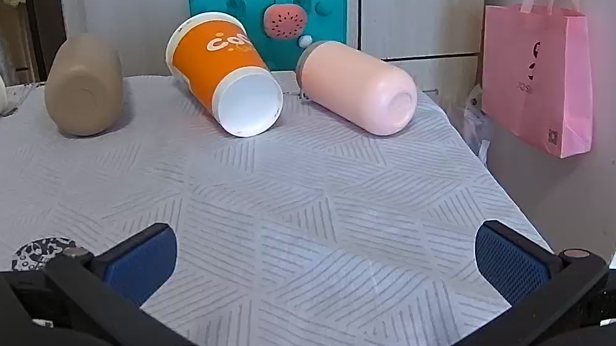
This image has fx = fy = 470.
**How far away does the pink bag at pixel (537, 54) sit from the point where this was shot in cm?**
82.5 cm

**Find the true width of the pink tumbler at pixel (360, 88). Measure in cm.**
5.6 cm

**In three-dimensional space, how far apart are the pink bag at pixel (537, 54) and the pink tumbler at pixel (360, 88) in cm?**
59.7 cm

